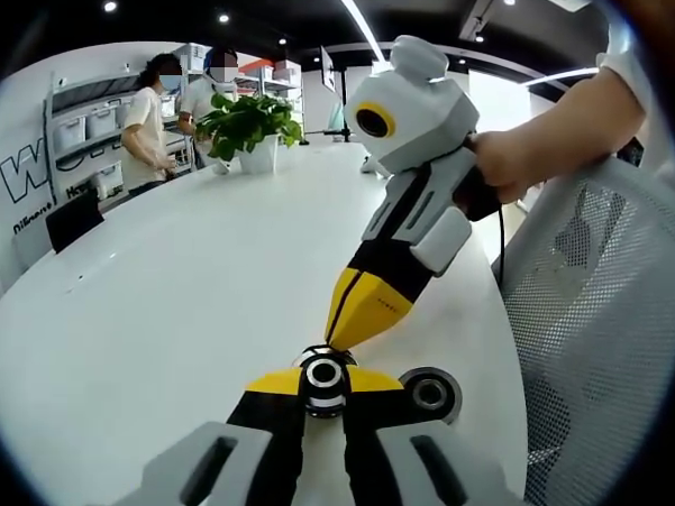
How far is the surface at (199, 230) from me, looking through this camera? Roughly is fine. 351 millimeters
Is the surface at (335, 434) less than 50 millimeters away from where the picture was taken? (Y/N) N
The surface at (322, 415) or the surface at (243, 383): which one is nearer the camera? The surface at (322, 415)
